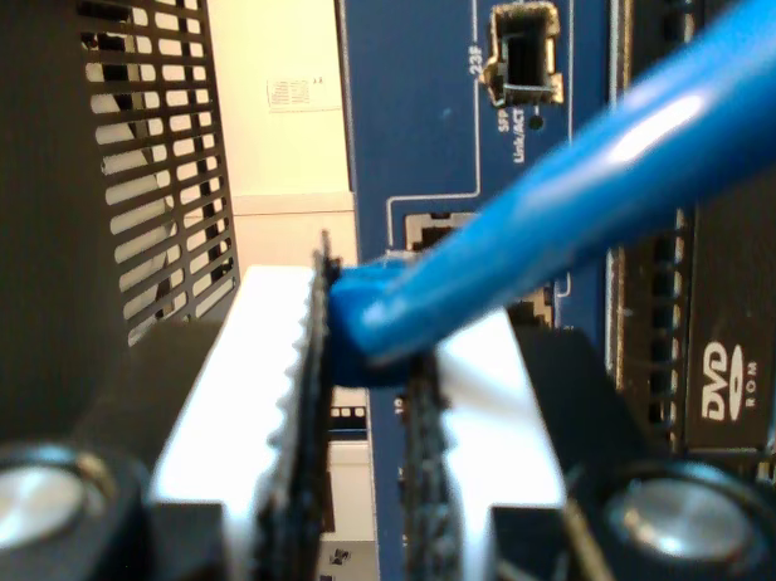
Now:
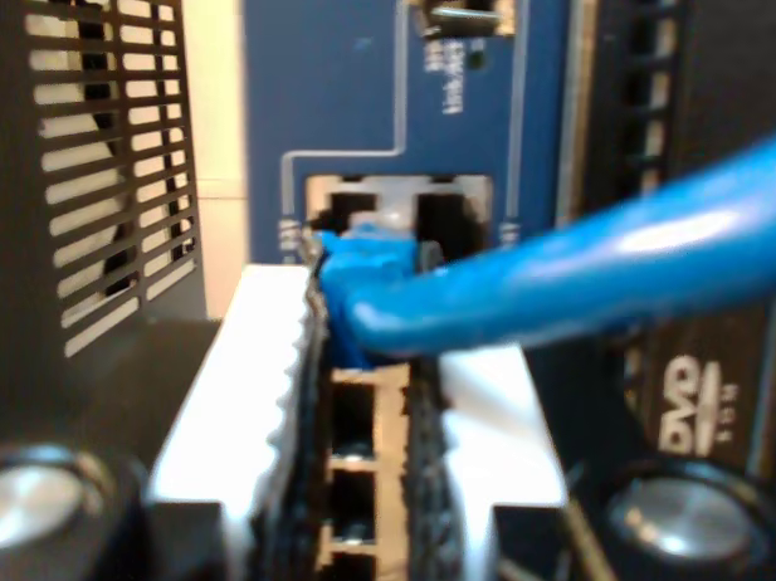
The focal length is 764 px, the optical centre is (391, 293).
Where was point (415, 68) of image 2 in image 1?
[488, 130]
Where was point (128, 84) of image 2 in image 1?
[171, 120]
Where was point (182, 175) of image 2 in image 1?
[219, 200]
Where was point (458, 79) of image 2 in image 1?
[520, 137]
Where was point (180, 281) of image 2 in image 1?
[221, 299]
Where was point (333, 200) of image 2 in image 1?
[423, 233]
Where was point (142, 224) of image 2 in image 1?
[189, 247]
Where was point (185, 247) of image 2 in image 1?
[224, 267]
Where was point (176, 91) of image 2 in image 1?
[209, 122]
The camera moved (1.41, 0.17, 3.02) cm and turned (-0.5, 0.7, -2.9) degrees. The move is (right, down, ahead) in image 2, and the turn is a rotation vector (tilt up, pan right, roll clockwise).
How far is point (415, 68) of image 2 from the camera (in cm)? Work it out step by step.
Same point in image 1: (488, 130)
Lens distortion: small
With the camera's turn undone = (488, 130) rotated by (0.5, -0.7, 2.9) degrees = (487, 128)
Parallax in x = 487 - 415 = 72 px
Pixels from centre = 487 - 391 = 96 px
Depth = (focal length * move right - pixels from centre * move ahead) / parallax = (764 * 1.41 - 96 * 3.02) / 72 = (1077.24 - 289.92) / 72 = 787.32 / 72 = 10.9 cm
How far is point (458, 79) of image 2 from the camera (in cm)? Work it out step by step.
Same point in image 1: (520, 137)
Lens distortion: small
With the camera's turn undone = (520, 137) rotated by (0.5, -0.7, 2.9) degrees = (519, 137)
Parallax in x = 519 - 458 = 61 px
Pixels from centre = 519 - 391 = 128 px
Depth = (focal length * move right - pixels from centre * move ahead) / parallax = (764 * 1.41 - 128 * 3.02) / 61 = (1077.24 - 386.56) / 61 = 690.68 / 61 = 11.3 cm
